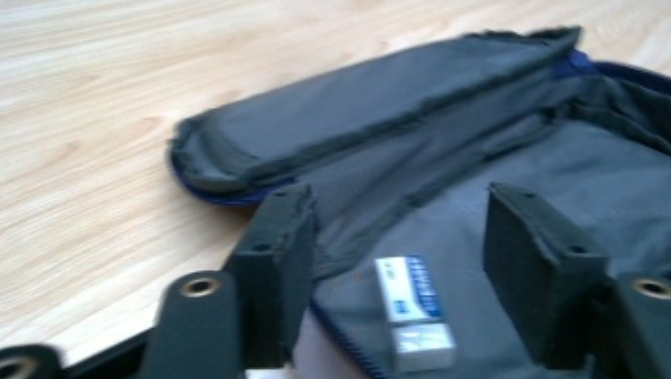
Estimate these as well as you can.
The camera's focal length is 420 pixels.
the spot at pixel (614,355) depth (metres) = 0.061
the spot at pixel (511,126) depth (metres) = 0.217
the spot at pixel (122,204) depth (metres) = 0.198
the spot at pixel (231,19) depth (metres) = 0.323
